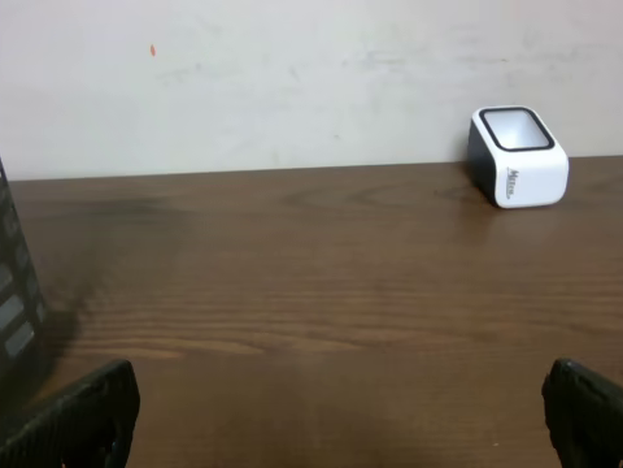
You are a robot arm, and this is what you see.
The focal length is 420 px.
The white box-shaped scanner at (x=519, y=163) is to the right of the end effector, true? Answer yes or no.
Answer:
yes
gripper pushed 20 inches where it points... still short of the white box-shaped scanner at (x=519, y=163)? Answer yes or no.
Answer:
no
